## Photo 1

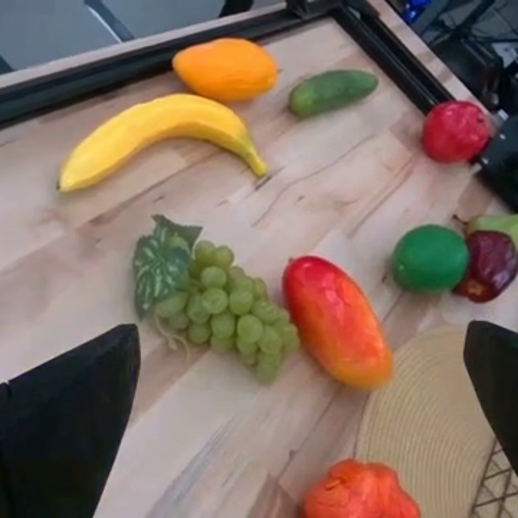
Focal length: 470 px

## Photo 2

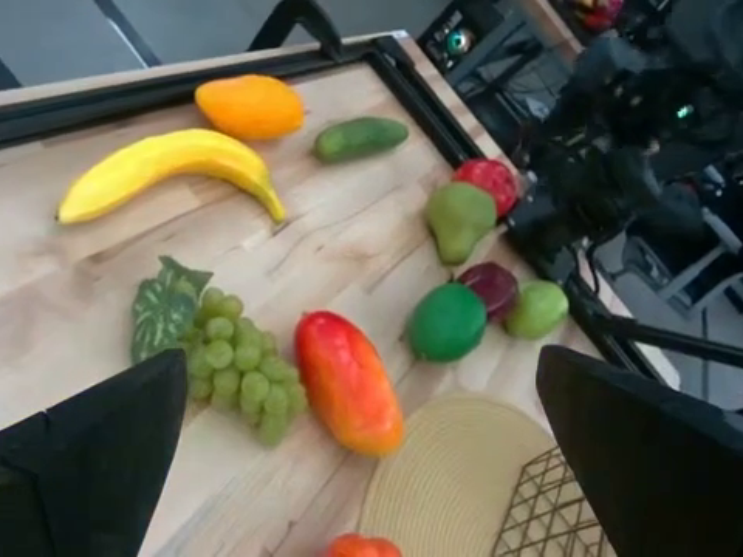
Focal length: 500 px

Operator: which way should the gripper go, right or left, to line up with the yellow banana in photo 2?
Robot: left
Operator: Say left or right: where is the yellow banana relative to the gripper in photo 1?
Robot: left
